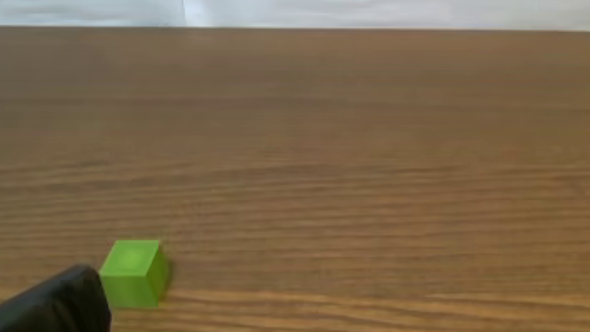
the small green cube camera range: 0.289 metres
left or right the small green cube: Left
